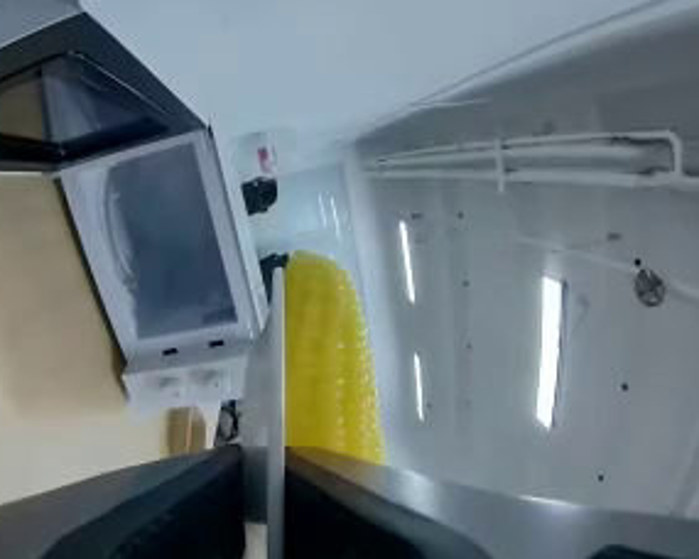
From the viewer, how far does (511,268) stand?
4042mm

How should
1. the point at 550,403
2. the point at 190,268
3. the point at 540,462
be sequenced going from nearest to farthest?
the point at 190,268
the point at 550,403
the point at 540,462

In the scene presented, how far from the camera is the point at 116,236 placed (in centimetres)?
46.1

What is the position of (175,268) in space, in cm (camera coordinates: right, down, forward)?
(-25.4, -1.6, 50.2)

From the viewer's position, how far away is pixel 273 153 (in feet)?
6.718

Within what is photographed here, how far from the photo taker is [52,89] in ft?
0.550

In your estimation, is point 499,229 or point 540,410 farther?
point 499,229

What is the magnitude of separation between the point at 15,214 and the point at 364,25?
0.765 metres

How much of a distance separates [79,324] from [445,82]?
1.776m

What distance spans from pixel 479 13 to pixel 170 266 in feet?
2.846

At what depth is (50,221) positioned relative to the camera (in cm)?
37.7

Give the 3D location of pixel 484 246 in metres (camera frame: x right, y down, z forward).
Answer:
(1.611, -0.383, 4.494)

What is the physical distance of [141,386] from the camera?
0.496 metres

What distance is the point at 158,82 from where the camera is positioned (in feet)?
0.734

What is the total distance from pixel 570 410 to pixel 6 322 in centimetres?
418.4

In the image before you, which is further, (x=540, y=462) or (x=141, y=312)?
(x=540, y=462)

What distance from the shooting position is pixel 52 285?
0.364 metres
